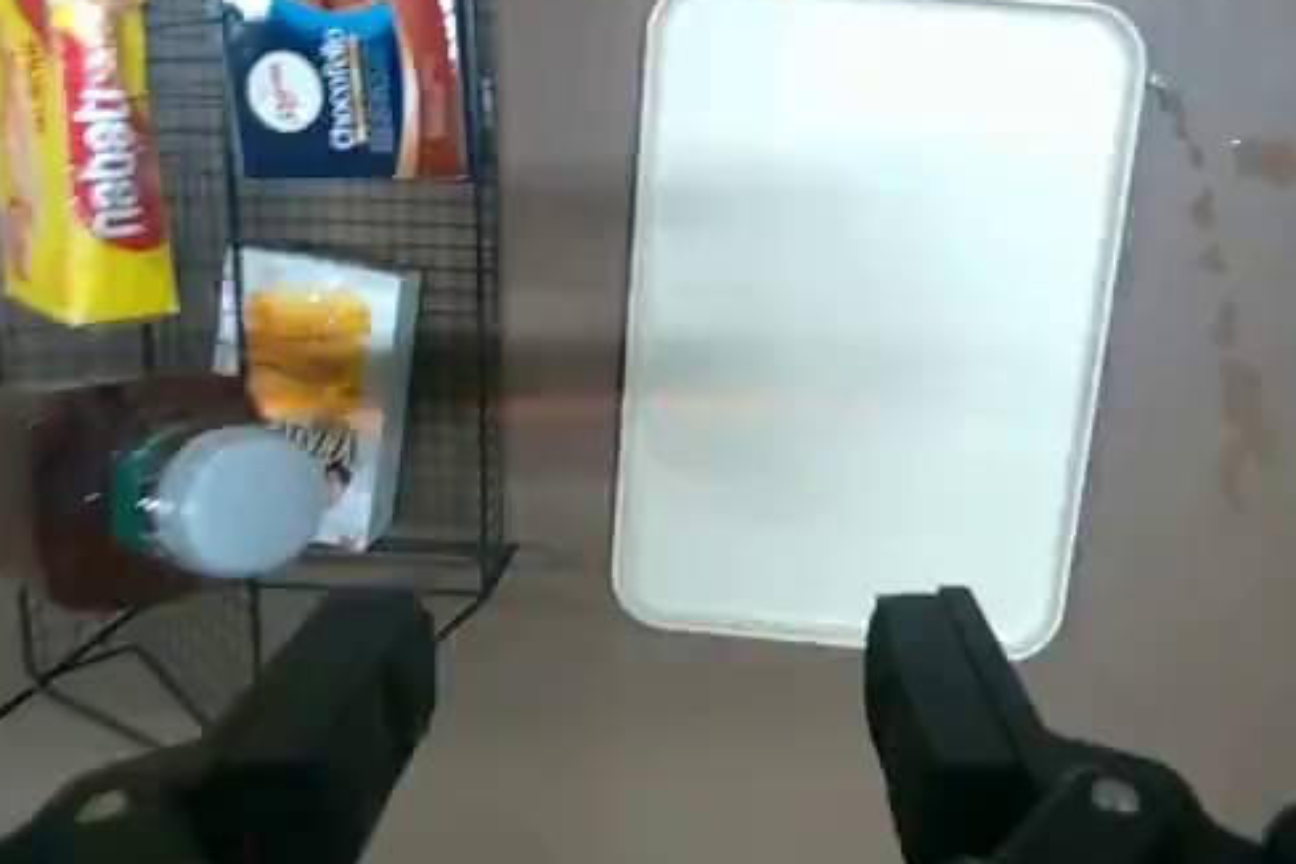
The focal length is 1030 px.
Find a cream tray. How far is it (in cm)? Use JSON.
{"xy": [870, 311], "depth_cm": 58.3}
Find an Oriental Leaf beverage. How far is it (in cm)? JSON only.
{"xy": [155, 491], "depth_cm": 27.8}
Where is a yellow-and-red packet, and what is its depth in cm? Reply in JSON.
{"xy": [67, 43], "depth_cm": 35.7}
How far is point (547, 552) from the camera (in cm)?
62.1
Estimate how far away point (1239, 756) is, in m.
0.622
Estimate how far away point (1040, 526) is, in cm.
60.1
